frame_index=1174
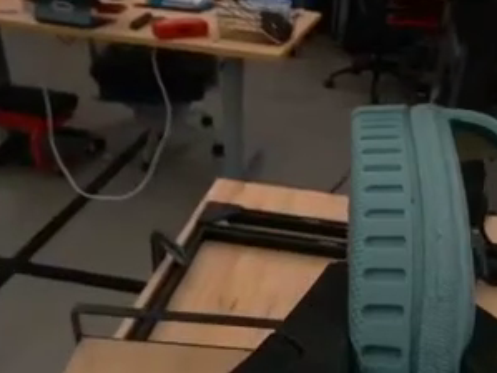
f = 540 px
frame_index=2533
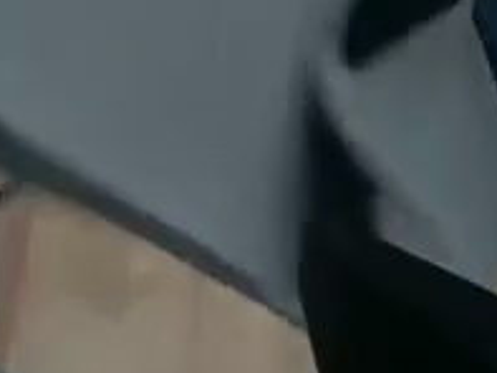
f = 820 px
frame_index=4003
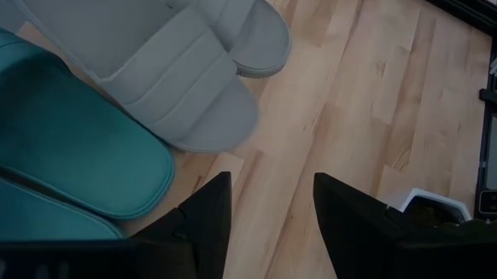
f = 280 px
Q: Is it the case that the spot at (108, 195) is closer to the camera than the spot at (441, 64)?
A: Yes.
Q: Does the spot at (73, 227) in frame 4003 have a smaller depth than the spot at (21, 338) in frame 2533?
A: Yes.
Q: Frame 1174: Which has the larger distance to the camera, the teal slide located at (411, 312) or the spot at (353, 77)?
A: spot at (353, 77)
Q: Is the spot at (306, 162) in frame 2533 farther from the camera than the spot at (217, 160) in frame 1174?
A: No.
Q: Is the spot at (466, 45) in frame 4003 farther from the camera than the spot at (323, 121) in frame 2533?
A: Yes.
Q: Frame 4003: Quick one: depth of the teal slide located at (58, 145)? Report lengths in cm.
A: 23
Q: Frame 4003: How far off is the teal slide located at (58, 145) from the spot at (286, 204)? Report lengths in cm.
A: 32
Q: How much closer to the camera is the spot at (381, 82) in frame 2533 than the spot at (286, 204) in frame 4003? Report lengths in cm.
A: 26
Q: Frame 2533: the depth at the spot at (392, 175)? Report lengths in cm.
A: 17
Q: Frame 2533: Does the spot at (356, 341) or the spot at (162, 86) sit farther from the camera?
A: spot at (162, 86)
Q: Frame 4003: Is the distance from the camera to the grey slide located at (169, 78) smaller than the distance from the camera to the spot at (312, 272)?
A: Yes.
